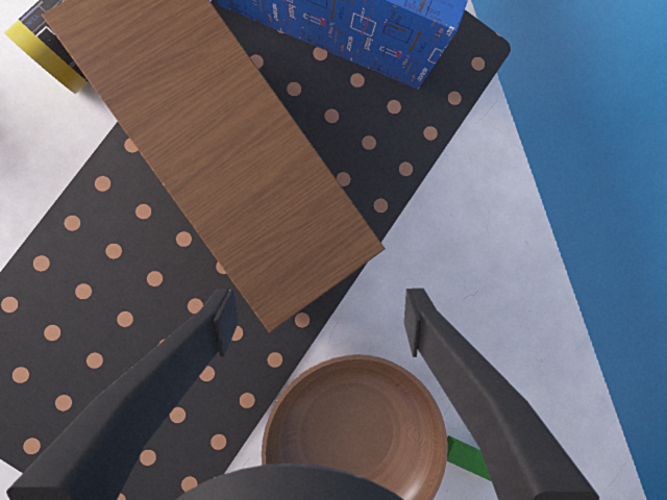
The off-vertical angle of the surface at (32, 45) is 75°.
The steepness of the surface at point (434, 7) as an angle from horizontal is 0°.
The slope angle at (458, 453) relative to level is 0°.
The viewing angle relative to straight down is 6°.
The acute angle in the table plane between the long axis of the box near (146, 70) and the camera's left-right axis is 54°.
